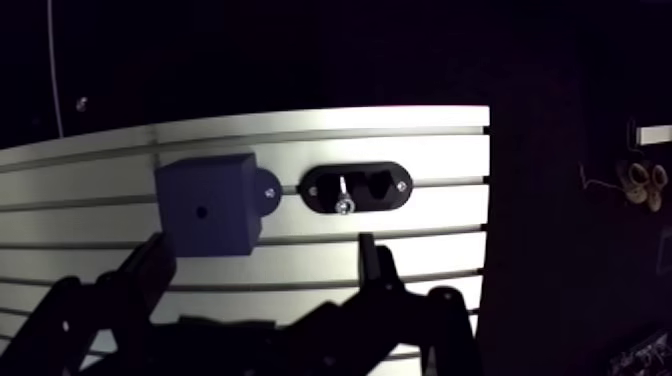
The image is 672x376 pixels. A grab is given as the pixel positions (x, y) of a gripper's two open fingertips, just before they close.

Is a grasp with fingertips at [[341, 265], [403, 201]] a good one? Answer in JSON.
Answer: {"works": false, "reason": "misses"}

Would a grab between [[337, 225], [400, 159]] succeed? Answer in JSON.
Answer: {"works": true}

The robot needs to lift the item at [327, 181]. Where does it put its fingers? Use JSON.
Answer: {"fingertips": [[349, 231], [362, 151]]}

